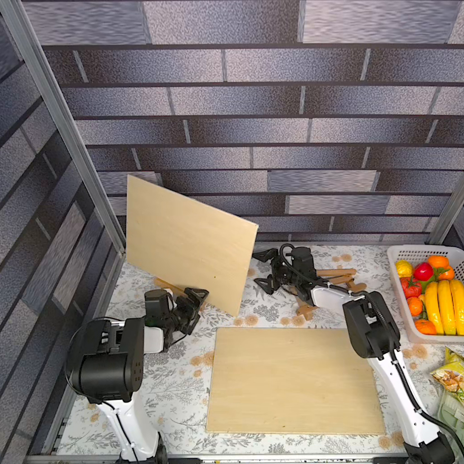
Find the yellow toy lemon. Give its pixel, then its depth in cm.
(404, 269), 106.5 cm
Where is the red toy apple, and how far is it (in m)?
(423, 271), 1.015 m
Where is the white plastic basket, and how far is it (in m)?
(442, 300), 0.963 m
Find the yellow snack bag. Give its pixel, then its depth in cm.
(457, 375), 85.6 cm
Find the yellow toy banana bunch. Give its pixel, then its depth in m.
(446, 301), 0.954 m
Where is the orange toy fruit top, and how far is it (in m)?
(438, 261), 1.050 m
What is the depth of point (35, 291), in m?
0.799
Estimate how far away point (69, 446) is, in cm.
79.8
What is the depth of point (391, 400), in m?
0.709
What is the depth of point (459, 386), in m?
0.853
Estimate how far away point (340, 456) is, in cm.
78.8
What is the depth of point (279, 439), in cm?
80.9
